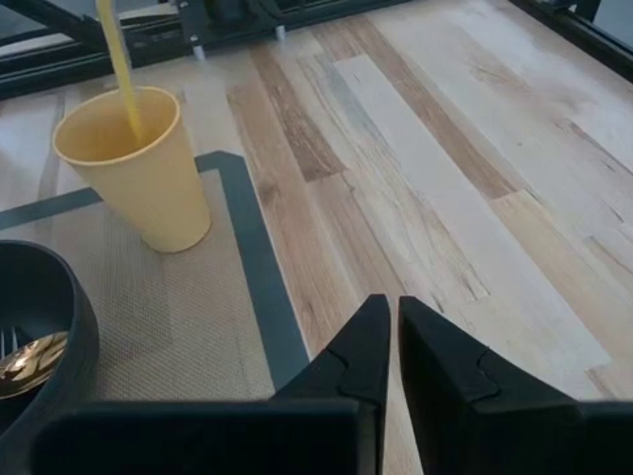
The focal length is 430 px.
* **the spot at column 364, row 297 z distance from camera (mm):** 304
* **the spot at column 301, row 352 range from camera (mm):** 284
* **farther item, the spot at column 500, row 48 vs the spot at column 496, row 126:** spot at column 500, row 48
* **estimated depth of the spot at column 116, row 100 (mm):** 317
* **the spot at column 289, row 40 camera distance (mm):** 569
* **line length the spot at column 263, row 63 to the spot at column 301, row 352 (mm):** 389
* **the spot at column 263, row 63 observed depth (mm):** 536
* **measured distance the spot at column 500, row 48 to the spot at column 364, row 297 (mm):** 385
